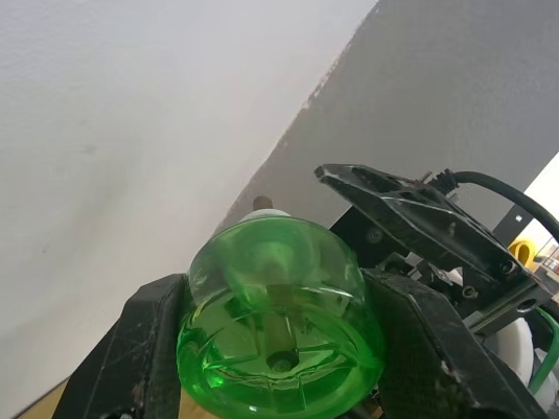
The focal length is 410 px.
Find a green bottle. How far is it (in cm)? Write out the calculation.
Pixel: (280, 342)
Edge pixels: (182, 322), (376, 322)
Apparent size = 376 − 182 = 194 px
True size ≈ 3.9 cm
Depth = focal length × true size ÷ apparent size = 410 × 3.9 ÷ 194 = 8.2 cm
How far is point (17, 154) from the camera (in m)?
0.17
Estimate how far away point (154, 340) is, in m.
0.07
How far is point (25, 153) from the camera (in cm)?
16.8
